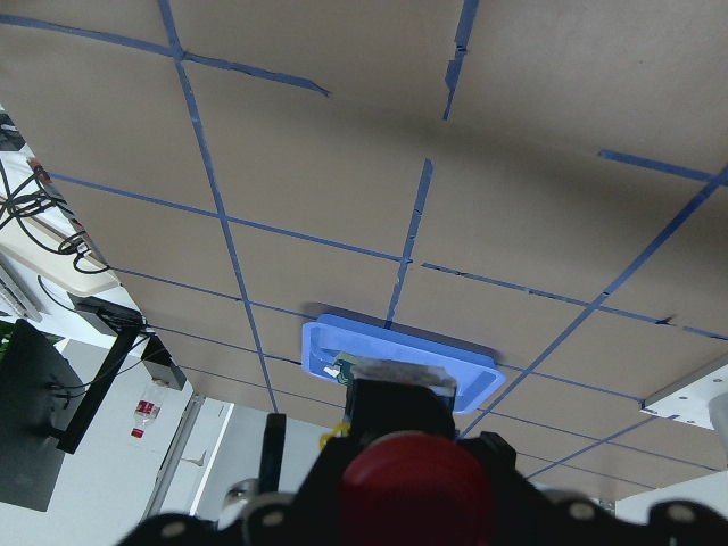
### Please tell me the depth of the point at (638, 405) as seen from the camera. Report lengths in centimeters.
87.2

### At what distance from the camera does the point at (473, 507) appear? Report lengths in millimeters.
121

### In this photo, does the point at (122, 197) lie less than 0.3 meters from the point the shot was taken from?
Nope.

